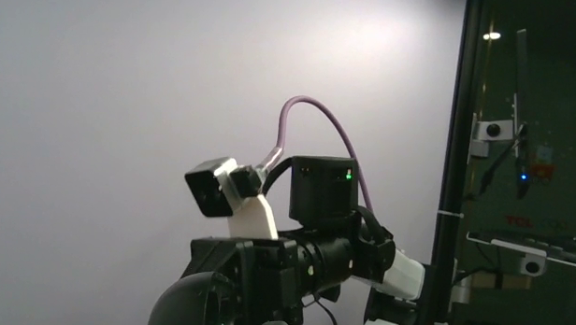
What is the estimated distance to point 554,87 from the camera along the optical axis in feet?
8.35

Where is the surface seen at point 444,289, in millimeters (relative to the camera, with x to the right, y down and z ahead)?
(287, 233, 743)

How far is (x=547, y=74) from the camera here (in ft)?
8.34

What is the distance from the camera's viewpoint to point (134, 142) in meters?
0.72

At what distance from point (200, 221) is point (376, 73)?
16.65 inches

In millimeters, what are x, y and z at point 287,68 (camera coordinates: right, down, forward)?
(-2, -171, 758)

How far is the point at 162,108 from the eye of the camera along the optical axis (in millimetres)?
732

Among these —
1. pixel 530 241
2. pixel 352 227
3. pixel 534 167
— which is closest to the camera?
pixel 352 227

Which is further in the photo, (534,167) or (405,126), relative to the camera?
(534,167)

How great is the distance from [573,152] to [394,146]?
2355 millimetres

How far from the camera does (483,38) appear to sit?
0.78m

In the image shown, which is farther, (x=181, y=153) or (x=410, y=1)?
(x=410, y=1)

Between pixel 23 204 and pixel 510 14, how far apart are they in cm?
274.6

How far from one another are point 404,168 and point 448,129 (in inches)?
4.37

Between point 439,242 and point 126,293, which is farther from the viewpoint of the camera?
point 439,242

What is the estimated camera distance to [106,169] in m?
0.72

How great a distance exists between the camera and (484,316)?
251.8 cm

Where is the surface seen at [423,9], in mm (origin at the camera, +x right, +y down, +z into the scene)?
(250, -283, 786)

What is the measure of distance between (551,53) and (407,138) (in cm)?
231.9

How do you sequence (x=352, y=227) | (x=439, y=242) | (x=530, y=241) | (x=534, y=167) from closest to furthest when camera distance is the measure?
(x=352, y=227) < (x=530, y=241) < (x=439, y=242) < (x=534, y=167)

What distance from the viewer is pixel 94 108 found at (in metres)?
0.72

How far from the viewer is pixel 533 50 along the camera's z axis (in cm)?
254.2

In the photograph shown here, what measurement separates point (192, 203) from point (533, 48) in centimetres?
256.4
